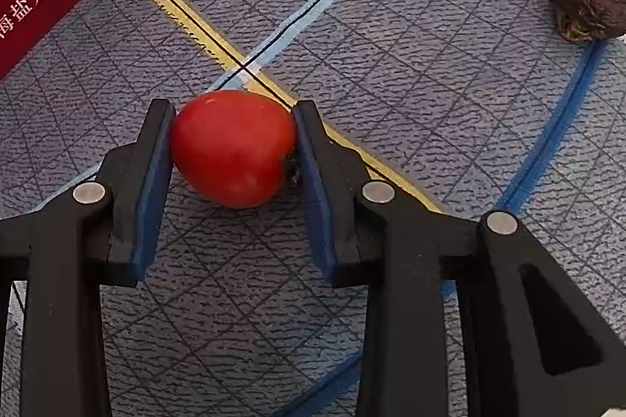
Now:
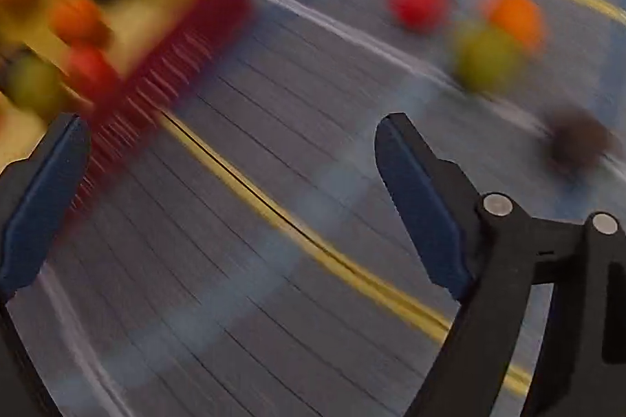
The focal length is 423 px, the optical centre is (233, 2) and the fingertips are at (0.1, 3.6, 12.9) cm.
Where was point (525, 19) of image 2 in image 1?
out of view
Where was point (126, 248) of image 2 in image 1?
[55, 84]
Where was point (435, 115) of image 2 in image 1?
out of view
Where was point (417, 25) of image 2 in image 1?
out of view
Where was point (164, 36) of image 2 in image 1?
out of view
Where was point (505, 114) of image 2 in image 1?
out of view
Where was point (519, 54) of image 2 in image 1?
out of view
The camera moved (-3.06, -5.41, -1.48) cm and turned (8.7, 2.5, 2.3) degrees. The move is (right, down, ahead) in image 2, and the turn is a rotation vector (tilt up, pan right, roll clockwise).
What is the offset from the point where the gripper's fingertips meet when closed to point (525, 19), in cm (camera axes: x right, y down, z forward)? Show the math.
Match in image 1: out of view, so can't triangulate
Estimated depth ~ 18.2 cm
Right of the camera ~ 15.3 cm
Down from the camera ~ 0.9 cm
Offset = (right, down, depth) - fingertips = (15.3, 0.9, 18.2) - (0.1, 3.6, 12.9) = (15.2, -2.7, 5.3) cm
Between the fingers? no
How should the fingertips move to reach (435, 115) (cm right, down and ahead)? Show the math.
Match in image 1: out of view, so can't triangulate
Estimated depth ~ 18.9 cm
Right of the camera ~ 10.1 cm
Down from the camera ~ 5.7 cm
Offset = (right, down, depth) - fingertips = (10.1, 5.7, 18.9) - (0.1, 3.6, 12.9) = (10.0, 2.1, 6.0) cm
Between the fingers? no
